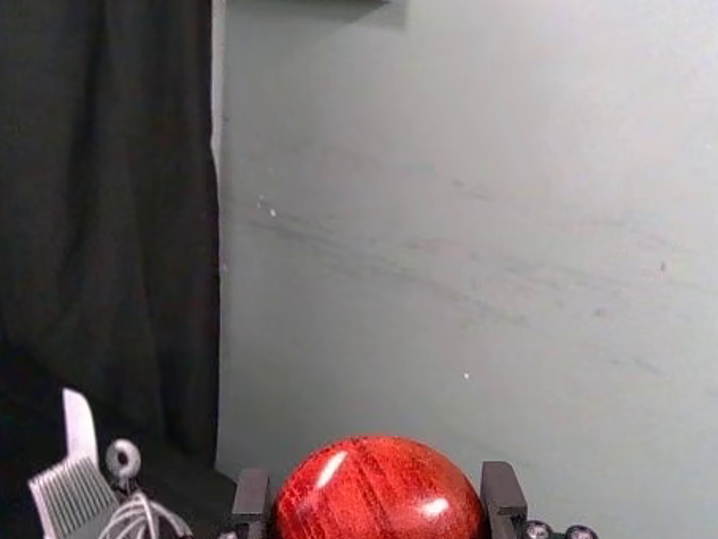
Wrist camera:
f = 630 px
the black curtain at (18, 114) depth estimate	29 inches
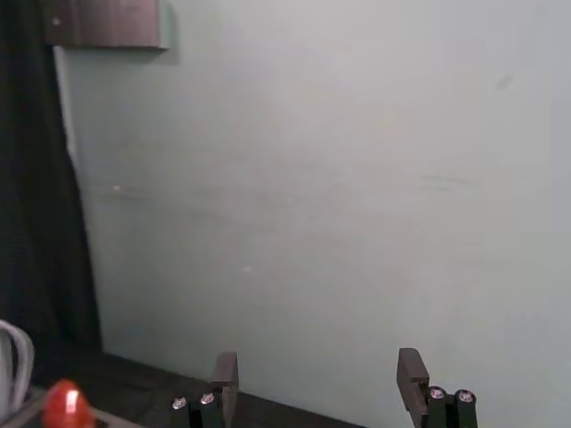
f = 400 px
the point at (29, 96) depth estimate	32 inches
